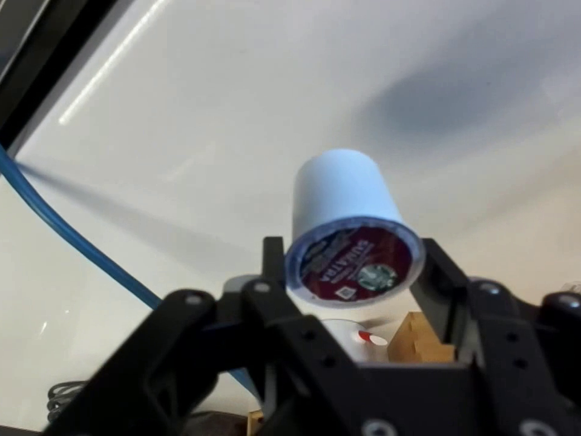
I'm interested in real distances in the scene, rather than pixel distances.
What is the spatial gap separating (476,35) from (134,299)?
0.336 meters

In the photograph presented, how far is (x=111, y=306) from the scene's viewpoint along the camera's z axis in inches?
16.09

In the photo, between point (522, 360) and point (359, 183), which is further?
point (359, 183)

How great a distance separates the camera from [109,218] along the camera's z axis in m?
0.298

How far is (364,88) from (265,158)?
6.8cm

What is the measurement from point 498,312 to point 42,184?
0.857ft

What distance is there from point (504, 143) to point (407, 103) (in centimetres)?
6.6

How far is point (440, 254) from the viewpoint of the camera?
0.496ft

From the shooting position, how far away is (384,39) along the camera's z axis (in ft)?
0.656

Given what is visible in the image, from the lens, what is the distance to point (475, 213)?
0.991 feet

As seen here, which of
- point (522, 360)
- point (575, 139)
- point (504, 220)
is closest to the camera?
point (522, 360)

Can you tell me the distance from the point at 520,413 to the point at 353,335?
351 mm

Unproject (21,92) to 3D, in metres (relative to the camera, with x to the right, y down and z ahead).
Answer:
(-0.177, -0.083, 0.284)

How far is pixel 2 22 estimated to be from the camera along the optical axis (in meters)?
0.247

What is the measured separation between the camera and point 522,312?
0.410 feet

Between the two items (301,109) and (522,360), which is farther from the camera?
(301,109)

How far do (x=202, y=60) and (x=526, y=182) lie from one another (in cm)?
20.5

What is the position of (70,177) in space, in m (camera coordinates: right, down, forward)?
(-0.134, -0.025, 0.264)

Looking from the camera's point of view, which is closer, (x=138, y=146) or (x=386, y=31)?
(x=386, y=31)

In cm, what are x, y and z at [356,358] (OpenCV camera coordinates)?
(5.9, 12.7, 40.4)

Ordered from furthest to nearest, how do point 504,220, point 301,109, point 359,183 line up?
point 504,220 > point 301,109 > point 359,183

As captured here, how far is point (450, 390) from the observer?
9.0cm

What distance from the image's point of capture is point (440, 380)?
0.094m
